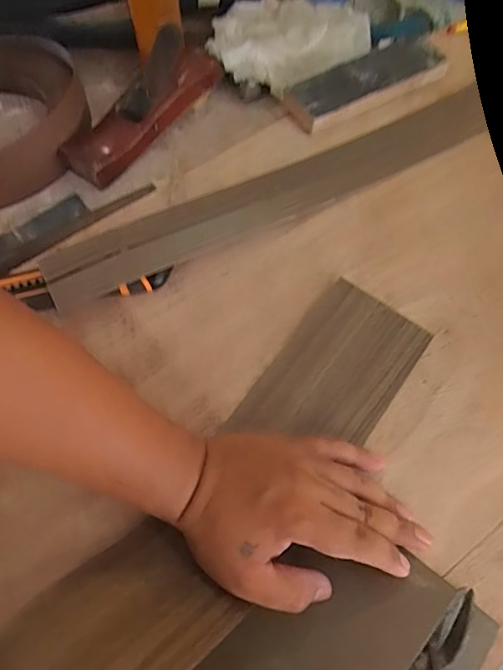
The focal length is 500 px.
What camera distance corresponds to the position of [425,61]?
0.533m

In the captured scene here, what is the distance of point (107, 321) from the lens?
1.360 ft

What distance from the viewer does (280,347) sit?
0.408 m

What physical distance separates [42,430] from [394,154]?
0.417 metres

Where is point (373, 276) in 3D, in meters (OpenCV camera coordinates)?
(0.106, -0.051, 0.438)

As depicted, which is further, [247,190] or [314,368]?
[247,190]

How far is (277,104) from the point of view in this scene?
0.539 meters

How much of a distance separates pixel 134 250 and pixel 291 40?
1.008 feet

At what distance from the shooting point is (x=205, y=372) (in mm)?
404

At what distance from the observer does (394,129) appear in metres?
0.516

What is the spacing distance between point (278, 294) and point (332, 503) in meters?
0.190

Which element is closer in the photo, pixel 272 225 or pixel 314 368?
pixel 314 368

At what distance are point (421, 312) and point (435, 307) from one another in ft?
0.043

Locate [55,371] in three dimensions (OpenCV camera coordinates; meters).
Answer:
(-0.100, 0.019, 0.257)

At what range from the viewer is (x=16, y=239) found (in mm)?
462

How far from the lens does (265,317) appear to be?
42.2 centimetres

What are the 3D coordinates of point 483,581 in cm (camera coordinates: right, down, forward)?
(15.3, 16.3, 33.0)

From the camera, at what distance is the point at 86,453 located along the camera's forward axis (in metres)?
0.276

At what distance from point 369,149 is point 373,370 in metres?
0.243

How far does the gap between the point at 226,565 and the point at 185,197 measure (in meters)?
0.323

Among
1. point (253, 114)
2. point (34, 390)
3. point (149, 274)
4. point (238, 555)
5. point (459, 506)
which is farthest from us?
point (253, 114)

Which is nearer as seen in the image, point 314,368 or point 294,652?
point 294,652

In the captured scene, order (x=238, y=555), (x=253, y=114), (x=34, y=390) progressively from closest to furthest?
(x=34, y=390), (x=238, y=555), (x=253, y=114)
